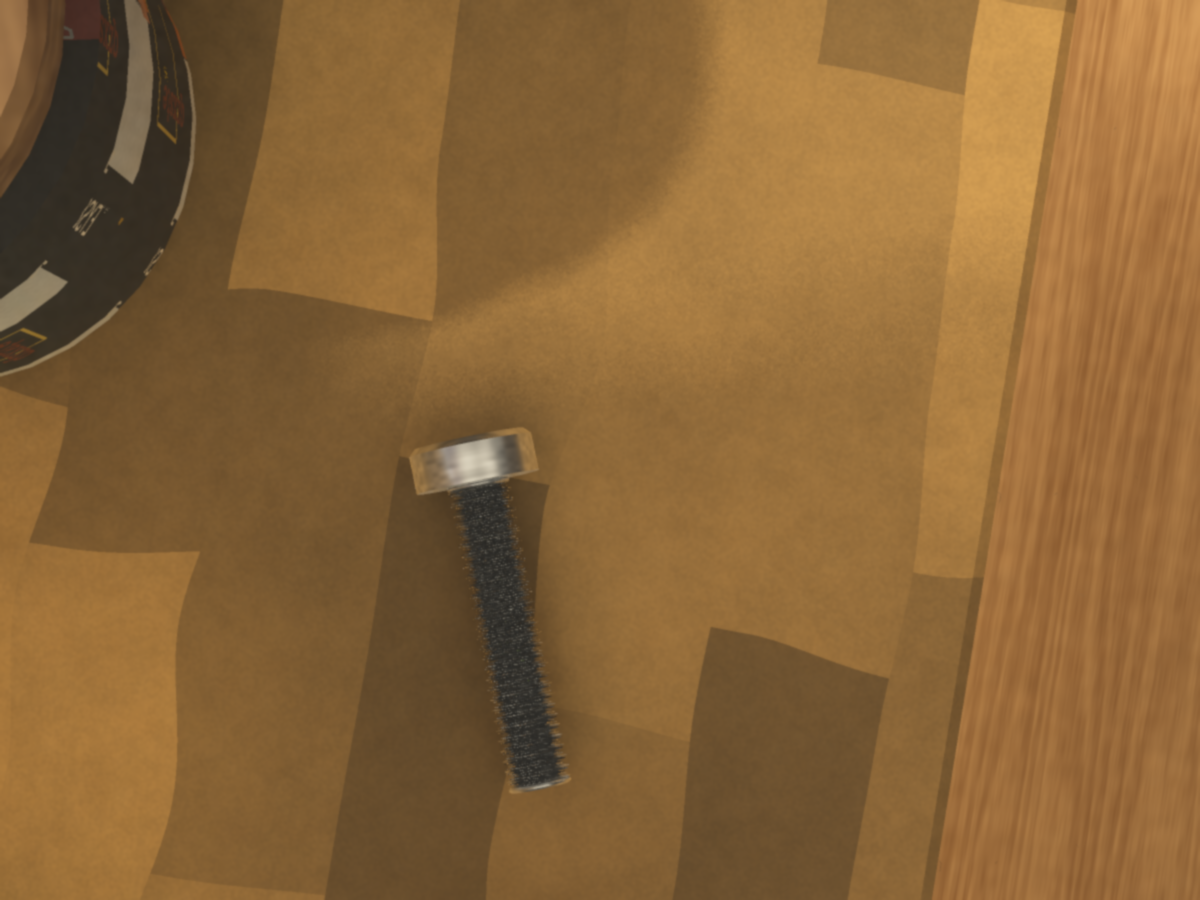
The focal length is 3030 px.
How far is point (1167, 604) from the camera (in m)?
1.421
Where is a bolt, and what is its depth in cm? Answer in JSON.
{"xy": [500, 590], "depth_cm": 45.9}
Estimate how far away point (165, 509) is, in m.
0.473
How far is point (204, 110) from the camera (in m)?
0.475
